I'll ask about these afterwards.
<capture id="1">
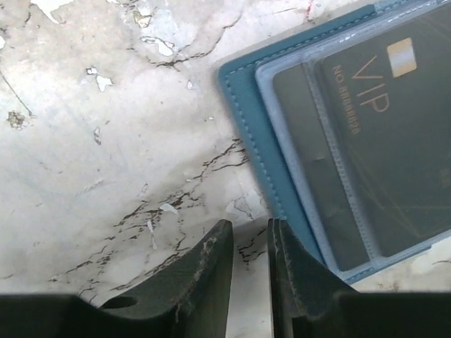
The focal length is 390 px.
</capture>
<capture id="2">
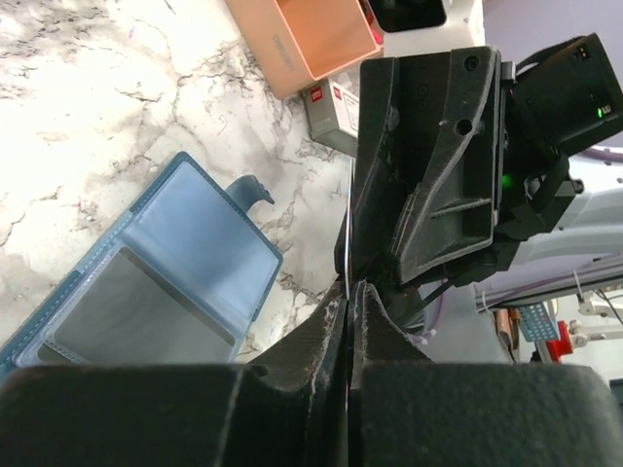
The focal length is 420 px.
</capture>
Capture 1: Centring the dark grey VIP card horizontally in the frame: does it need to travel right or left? left
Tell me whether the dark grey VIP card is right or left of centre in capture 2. left
